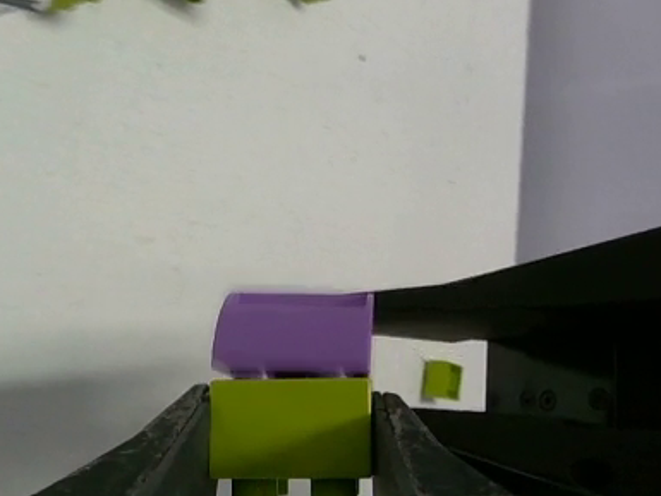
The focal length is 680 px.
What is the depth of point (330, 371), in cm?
14.4
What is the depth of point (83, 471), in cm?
9.6
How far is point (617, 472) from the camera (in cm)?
15.6
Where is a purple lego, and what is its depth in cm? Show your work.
Location: (270, 335)
Edges: (215, 335), (371, 335)
Span in the image = 371 - 215 = 156 px
True span ≈ 3.4 cm
Distance = focal length × true span / span in the image = 680 × 3.4 / 156 = 14.8 cm
